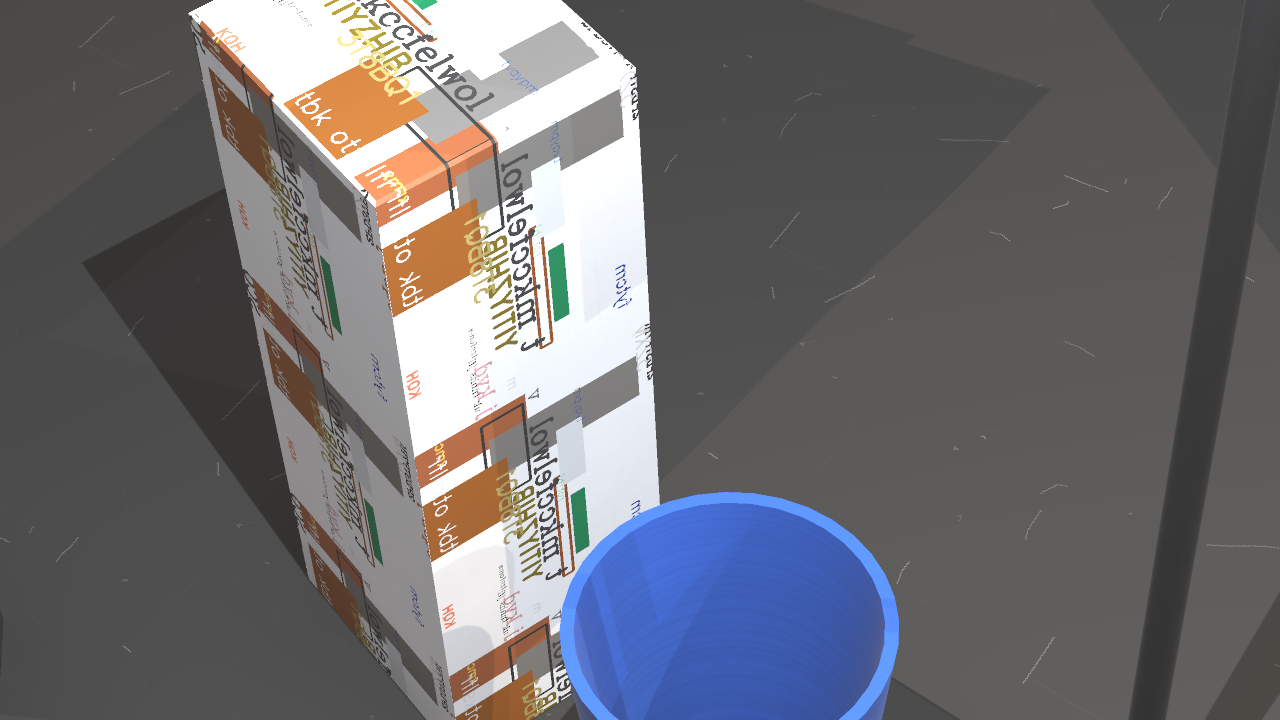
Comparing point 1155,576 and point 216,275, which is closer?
point 1155,576

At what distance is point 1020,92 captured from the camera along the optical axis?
0.87 m

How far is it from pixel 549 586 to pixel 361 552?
1.89 inches

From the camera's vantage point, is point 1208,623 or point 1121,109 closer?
point 1208,623

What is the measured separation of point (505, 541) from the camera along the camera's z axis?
26.31 inches

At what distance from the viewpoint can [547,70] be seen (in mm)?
589

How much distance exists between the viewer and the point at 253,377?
80.6 cm

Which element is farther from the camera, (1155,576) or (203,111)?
(203,111)

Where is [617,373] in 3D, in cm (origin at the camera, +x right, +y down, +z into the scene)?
(-0.5, 0.3, 65.4)

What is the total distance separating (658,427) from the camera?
0.79m

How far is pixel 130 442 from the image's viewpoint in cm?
79.2

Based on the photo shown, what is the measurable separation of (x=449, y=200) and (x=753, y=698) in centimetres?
16.2

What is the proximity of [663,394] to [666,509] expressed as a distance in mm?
168

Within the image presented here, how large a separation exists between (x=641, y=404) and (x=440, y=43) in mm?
113

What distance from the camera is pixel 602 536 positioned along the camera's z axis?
693 mm

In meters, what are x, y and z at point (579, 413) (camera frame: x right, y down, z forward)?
(-0.014, 0.012, 0.654)

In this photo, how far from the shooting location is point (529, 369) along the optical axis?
0.63 metres

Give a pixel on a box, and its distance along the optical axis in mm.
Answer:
[443,315], 601 mm
